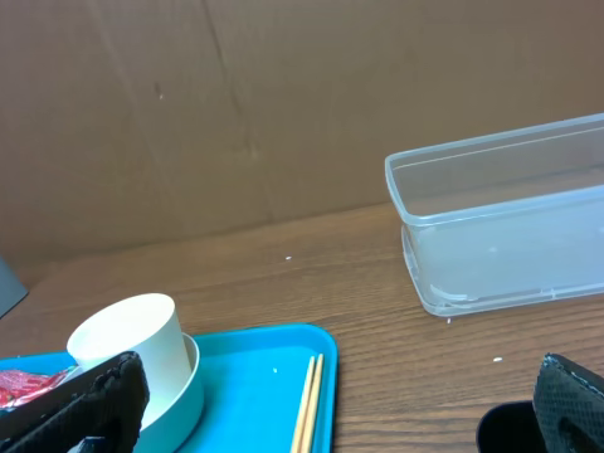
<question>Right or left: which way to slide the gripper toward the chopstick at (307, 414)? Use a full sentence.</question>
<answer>To line up with the chopstick at (307, 414), the gripper must shift left.</answer>
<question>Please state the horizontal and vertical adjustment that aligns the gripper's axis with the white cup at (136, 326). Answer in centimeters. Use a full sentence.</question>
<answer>To line the gripper up with the white cup at (136, 326) in its own frame, it should move 15.6 centimeters left and 12.9 centimeters down.</answer>
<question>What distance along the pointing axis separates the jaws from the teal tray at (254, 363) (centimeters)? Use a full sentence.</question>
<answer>The approach depth from the fingertips to the teal tray at (254, 363) is about 21.2 centimeters.</answer>
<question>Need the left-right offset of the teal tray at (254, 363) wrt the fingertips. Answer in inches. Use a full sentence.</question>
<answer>The left-right offset of the teal tray at (254, 363) with respect to the end effector is 3.0 inches left.</answer>
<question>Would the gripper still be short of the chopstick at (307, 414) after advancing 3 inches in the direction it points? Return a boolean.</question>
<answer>true</answer>
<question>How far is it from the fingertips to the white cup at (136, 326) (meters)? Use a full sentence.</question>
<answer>Right now, the white cup at (136, 326) is 0.269 meters from the gripper tips.</answer>
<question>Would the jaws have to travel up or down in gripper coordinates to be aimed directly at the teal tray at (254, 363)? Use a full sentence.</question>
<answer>For pointing at the teal tray at (254, 363), the required vertical shift in the end effector's frame is down.</answer>
